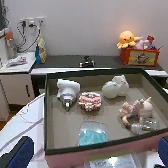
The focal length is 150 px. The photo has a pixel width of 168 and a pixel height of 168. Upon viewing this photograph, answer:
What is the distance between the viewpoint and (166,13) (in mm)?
1231

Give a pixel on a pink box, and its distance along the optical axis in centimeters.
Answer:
[98,153], 21.8 centimeters

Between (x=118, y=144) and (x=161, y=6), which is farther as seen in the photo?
(x=161, y=6)

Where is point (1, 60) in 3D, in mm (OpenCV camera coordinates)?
(-733, -215, 1182)

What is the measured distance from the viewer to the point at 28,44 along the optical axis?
138.1cm

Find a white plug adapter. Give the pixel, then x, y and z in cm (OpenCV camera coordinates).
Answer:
[66,89], at (-4.0, 1.4, 35.0)

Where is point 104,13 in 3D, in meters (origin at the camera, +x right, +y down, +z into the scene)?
(0.174, -0.654, 1.267)

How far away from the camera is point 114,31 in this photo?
1358 mm

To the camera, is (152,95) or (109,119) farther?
(152,95)

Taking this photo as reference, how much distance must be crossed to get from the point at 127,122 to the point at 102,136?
68mm

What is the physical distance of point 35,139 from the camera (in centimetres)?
27.7

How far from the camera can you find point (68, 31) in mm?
1353

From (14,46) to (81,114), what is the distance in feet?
4.094

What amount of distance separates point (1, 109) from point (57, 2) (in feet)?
3.503

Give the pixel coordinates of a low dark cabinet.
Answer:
(98, 63)

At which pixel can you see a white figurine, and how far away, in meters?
(114, 87), 0.365 meters

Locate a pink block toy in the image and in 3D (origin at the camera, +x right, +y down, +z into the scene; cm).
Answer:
(90, 100), at (1.5, 3.8, 33.8)

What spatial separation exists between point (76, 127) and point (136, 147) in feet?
0.430

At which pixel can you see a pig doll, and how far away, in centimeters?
[137, 110], 31.1 centimeters

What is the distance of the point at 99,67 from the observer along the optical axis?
49.05 inches

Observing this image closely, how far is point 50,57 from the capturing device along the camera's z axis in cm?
143.1

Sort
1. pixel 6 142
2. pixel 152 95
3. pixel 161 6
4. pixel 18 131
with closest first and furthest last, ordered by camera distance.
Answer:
pixel 6 142 → pixel 18 131 → pixel 152 95 → pixel 161 6

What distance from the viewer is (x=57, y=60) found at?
136.3 cm
